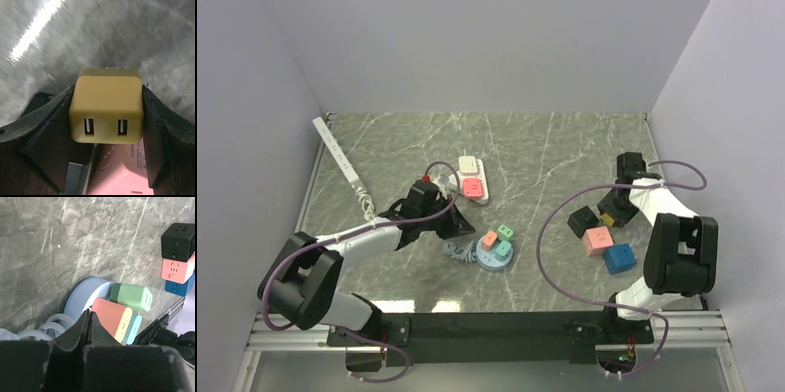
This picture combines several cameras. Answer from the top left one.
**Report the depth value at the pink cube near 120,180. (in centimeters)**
14.9 cm.

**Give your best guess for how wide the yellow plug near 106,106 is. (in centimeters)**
3.6 cm.

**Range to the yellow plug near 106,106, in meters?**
0.111 m.

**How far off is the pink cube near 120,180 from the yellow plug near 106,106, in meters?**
0.069 m.

